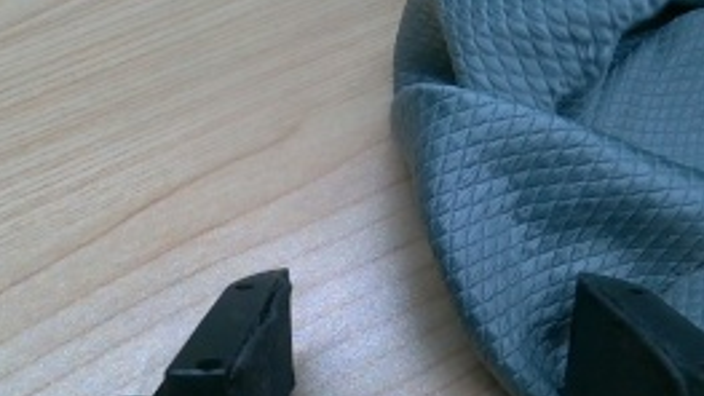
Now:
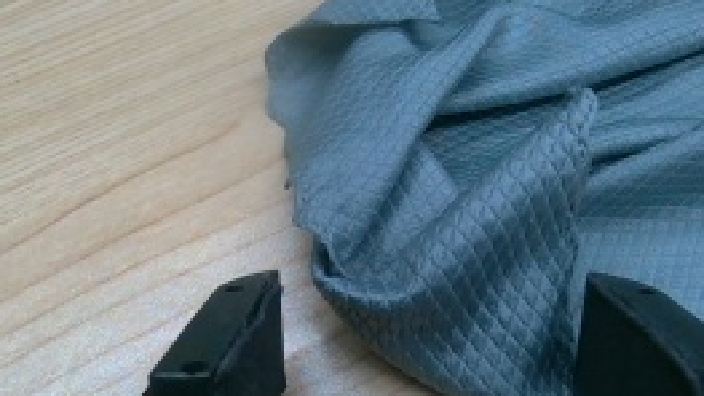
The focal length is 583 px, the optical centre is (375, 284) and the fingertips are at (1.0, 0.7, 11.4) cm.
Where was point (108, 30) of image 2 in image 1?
[165, 31]
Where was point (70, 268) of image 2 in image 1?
[140, 269]
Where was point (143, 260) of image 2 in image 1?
[212, 263]
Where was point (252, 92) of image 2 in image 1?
[312, 95]
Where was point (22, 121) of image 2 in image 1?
[84, 121]
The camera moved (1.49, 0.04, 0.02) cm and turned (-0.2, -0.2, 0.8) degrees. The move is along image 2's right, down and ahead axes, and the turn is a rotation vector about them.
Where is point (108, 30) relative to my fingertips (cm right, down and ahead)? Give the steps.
In image 1: (165, 31)
Lens distortion: small
With the camera's turn undone = (165, 31) rotated by (0.2, 0.2, -0.8) degrees = (163, 32)
Shift in x = 163 − 108 = 55 px
Pixels from centre = 163 − 375 = -212 px
Depth = (focal length × move right − pixels from centre × move ahead) ÷ shift = (583 × 1.49 − (-212) × 0.02) ÷ 55 = (868.67 − (-4.24)) ÷ 55 = 872.91 ÷ 55 = 15.9 cm
Right of the camera = (x − centre x) × depth ÷ focal length = (108 − 375) × 15.9 ÷ 583 = -7.3 cm
Down from the camera = (y − centre y) × depth ÷ focal length = (30 − 284) × 15.9 ÷ 583 = -6.9 cm
Offset = (right, down, depth) − fingertips = (-7.3, -6.9, 15.9) − (1.0, 0.7, 11.4) = (-8.3, -7.6, 4.5) cm
Is that point where the fingertips would close? no
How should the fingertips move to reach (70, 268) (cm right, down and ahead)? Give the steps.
In image 1: (140, 269)
Lens distortion: small
With the camera's turn undone = (140, 269) rotated by (0.2, 0.2, -0.8) degrees = (142, 270)
Shift in x = 142 − 70 = 72 px
Pixels from centre = 142 − 375 = -233 px
Depth = (focal length × move right − pixels from centre × move ahead) ÷ shift = (583 × 1.49 − (-233) × 0.02) ÷ 72 = (868.67 − (-4.66)) ÷ 72 = 873.33 ÷ 72 = 12.1 cm
Right of the camera = (x − centre x) × depth ÷ focal length = (70 − 375) × 12.1 ÷ 583 = -6.3 cm
Down from the camera = (y − centre y) × depth ÷ focal length = (268 − 284) × 12.1 ÷ 583 = -0.3 cm
Offset = (right, down, depth) − fingertips = (-6.3, -0.3, 12.1) − (1.0, 0.7, 11.4) = (-7.3, -1.0, 0.7) cm
Is that point where the fingertips would close? no
